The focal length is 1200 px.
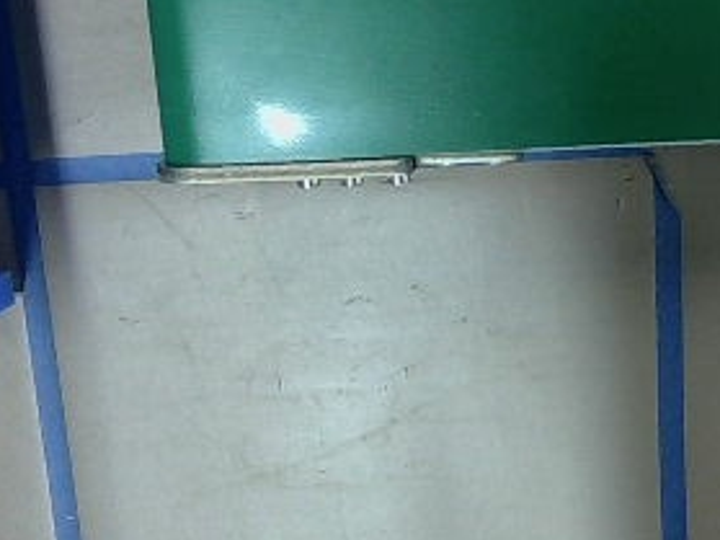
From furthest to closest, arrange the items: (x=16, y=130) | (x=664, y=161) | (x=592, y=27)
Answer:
(x=16, y=130) > (x=664, y=161) > (x=592, y=27)

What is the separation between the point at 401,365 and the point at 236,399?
0.066 metres

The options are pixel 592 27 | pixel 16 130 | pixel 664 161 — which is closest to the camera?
pixel 592 27

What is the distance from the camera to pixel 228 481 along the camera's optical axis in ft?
1.597

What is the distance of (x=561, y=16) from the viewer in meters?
0.355

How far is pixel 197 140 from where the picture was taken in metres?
0.381

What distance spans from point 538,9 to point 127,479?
0.255m

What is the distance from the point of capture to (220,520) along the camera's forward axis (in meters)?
0.491

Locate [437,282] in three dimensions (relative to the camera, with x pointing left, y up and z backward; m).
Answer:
(-0.029, -0.005, -0.454)

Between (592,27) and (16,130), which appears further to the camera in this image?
(16,130)

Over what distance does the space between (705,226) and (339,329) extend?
14.5 centimetres

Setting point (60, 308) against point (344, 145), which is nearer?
point (344, 145)

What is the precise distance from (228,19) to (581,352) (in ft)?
0.603

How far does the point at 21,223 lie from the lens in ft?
1.548

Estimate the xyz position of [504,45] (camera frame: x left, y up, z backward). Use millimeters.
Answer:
(-44, 68, -359)

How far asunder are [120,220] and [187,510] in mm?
118

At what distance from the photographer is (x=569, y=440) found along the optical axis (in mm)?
462

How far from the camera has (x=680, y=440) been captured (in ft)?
1.495

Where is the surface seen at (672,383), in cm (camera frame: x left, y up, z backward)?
(-11.9, -4.4, -45.1)

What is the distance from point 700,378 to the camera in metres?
0.448

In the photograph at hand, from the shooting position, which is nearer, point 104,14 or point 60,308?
point 104,14

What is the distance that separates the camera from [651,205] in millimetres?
435

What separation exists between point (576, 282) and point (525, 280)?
2.0 cm
